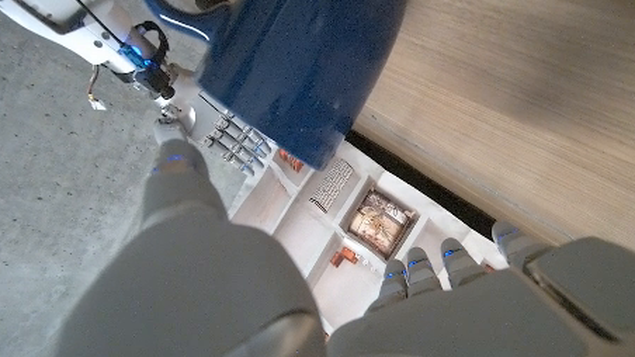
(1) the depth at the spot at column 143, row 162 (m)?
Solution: Its depth is about 1.036 m.
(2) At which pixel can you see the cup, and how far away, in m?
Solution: column 298, row 51, 0.157 m
